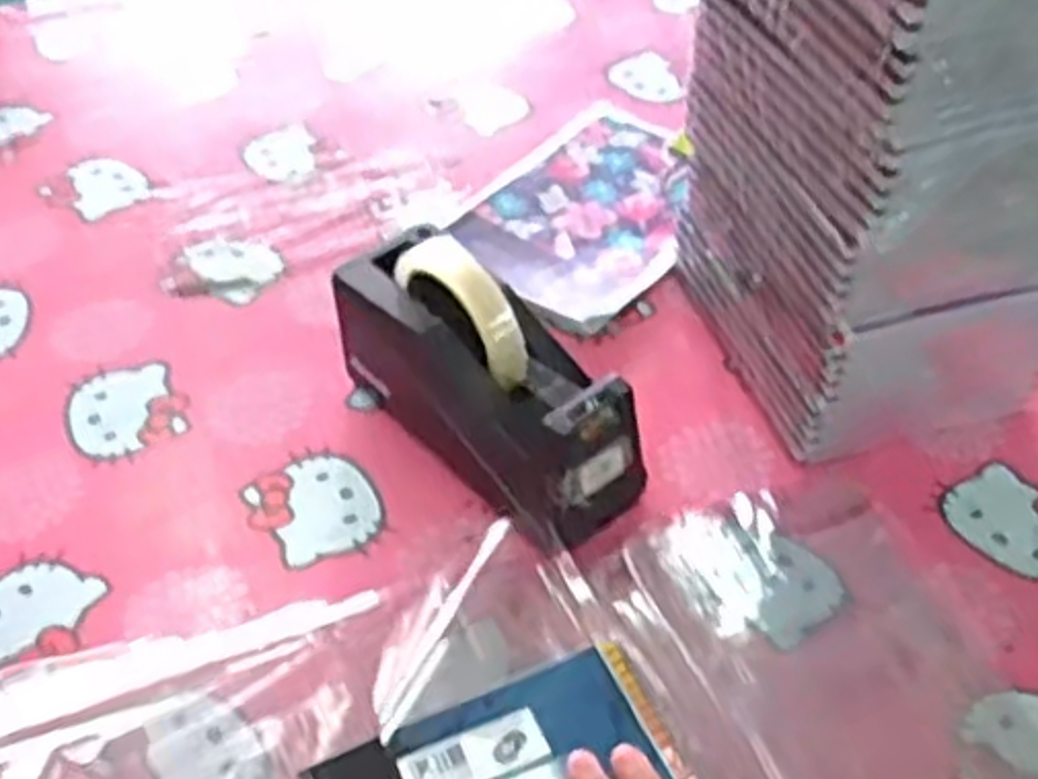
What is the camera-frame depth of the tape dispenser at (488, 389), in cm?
68.6
